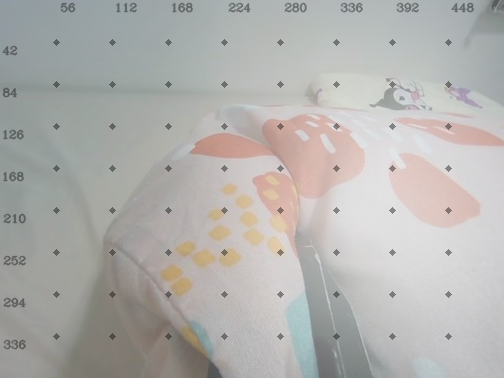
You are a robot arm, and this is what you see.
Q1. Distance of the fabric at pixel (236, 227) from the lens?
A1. It's about 7.7 centimeters away.

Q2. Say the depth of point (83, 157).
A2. 63.9 centimeters or so.

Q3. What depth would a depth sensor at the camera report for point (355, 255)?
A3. Looks like 8.7 centimeters.

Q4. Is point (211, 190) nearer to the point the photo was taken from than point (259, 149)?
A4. Yep

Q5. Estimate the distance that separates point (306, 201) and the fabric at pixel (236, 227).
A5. Around 3.4 centimeters.

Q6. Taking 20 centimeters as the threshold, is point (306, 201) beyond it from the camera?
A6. Nope

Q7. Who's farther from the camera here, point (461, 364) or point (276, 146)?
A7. I think point (276, 146).

